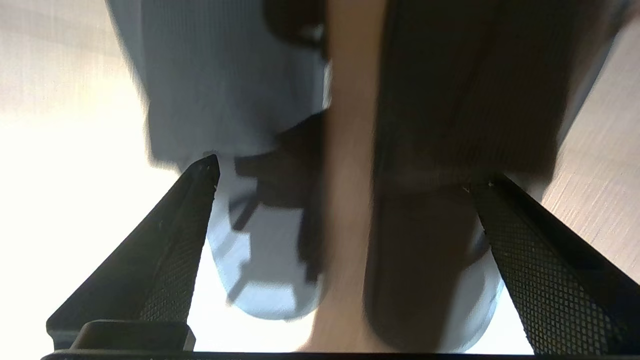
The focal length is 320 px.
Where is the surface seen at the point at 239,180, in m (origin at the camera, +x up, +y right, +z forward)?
(0.000, -0.042, 0.166)

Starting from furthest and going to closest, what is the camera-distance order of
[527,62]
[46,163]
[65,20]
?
[46,163] > [65,20] > [527,62]

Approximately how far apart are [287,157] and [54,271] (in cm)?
19.8

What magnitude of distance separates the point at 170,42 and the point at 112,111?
0.211ft

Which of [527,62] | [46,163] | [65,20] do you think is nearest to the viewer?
[527,62]

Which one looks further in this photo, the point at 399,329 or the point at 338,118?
the point at 399,329

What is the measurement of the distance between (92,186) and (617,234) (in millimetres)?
316

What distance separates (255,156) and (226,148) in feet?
0.05

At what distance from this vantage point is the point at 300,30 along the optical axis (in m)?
0.14

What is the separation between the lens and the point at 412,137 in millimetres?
153

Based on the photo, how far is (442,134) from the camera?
0.496 ft

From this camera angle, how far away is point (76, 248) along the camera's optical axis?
21.6cm

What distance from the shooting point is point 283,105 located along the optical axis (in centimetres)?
15.2

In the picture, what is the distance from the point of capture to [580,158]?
0.17 meters

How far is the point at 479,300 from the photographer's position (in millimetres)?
178

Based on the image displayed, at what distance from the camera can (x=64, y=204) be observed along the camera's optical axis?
0.673 ft

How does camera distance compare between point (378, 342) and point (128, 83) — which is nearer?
point (128, 83)

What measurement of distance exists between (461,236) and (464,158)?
41 mm

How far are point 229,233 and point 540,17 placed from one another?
7.36 inches

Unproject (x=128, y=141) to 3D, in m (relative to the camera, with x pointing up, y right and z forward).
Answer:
(0.023, -0.112, 0.187)

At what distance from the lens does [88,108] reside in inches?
7.18

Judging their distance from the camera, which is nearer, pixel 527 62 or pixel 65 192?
pixel 527 62

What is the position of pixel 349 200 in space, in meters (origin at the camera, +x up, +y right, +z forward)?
(-0.010, 0.015, 0.167)
